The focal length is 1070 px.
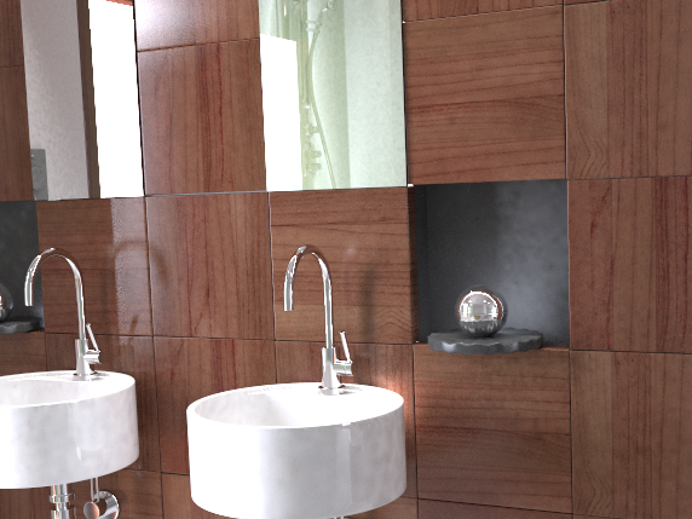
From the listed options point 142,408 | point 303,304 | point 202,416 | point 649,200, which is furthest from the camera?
point 142,408

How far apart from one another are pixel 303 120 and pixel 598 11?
62cm

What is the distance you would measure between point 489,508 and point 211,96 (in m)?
1.04

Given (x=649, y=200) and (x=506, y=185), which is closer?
(x=649, y=200)

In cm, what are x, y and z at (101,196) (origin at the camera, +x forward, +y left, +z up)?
(245, 56, 14)

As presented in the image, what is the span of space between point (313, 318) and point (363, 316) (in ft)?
0.37

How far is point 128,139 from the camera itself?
2405 mm

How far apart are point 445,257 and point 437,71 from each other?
15.2 inches

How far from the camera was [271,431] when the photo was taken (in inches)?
72.6

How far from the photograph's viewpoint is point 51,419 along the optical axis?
213cm

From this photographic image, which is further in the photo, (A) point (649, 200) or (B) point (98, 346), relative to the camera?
(B) point (98, 346)

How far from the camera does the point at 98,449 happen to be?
2.19 m

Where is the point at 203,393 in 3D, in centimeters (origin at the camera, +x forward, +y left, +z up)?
(238, 32, -30)

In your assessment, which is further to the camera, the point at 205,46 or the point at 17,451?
the point at 205,46

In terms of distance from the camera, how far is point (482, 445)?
2116 millimetres

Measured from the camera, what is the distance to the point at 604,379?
78.9 inches

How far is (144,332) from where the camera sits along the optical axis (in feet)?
7.99

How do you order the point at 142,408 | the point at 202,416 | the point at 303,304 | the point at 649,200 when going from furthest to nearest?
the point at 142,408 > the point at 303,304 > the point at 202,416 > the point at 649,200

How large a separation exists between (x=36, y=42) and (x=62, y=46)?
0.08m

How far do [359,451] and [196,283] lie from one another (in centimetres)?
66

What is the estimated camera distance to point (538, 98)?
6.61 ft

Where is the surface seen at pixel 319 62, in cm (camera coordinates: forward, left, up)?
(219, 5, 40)

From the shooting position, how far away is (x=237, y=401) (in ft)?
7.20
